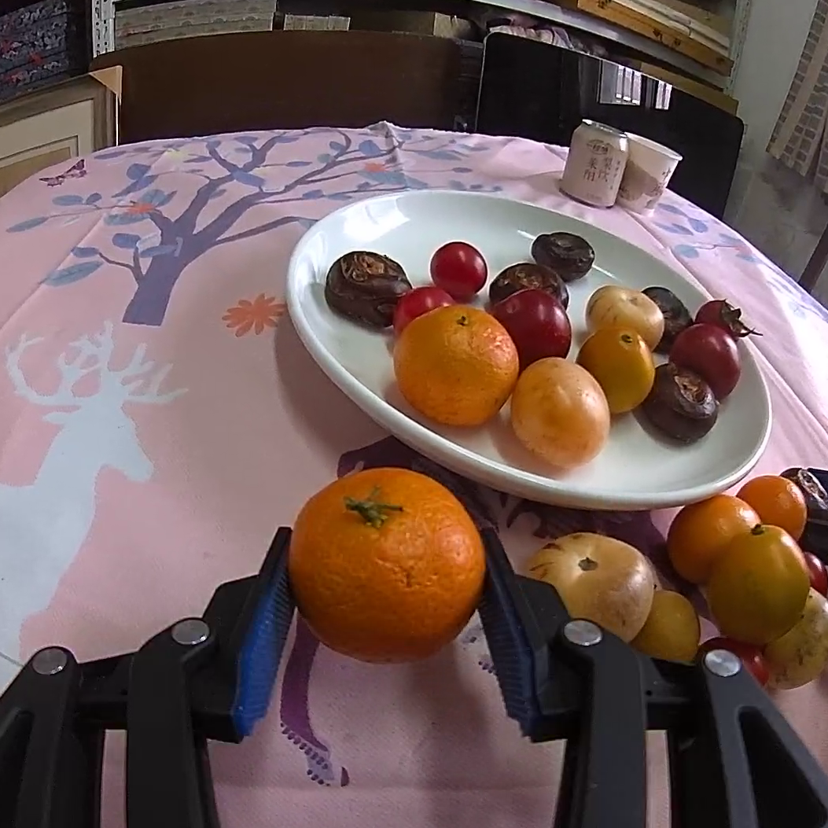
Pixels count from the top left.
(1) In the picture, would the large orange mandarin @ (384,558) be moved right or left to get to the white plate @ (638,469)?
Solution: right
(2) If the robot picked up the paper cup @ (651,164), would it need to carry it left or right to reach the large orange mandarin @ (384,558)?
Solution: left
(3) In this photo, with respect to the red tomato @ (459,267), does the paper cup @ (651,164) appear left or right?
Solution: right
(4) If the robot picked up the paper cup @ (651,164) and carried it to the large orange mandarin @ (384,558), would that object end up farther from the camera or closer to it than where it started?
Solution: closer
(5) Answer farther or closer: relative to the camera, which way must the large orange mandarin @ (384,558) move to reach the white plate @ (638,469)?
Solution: farther
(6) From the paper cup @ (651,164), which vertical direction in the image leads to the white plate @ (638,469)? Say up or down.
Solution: down
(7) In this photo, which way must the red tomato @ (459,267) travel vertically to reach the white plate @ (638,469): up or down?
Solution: down
